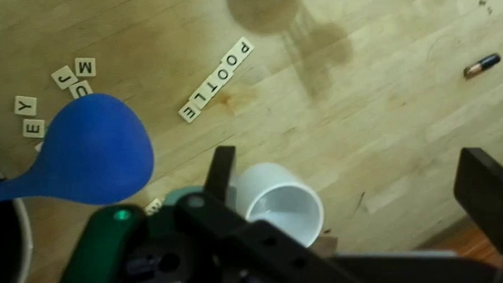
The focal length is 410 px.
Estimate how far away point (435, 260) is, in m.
0.095
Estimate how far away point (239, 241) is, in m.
0.091
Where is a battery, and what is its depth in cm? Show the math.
Position in the image: (483, 66)
Edge pixels: (463, 75), (500, 56)
Span in pixels = sqrt((500 - 463)**2 + (75 - 56)**2) = 42 px
Real span ~ 5.7 cm
Distance = focal length * real span / span in pixels = 410 * 5.7 / 42 = 55.6 cm
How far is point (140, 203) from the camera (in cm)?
46.8
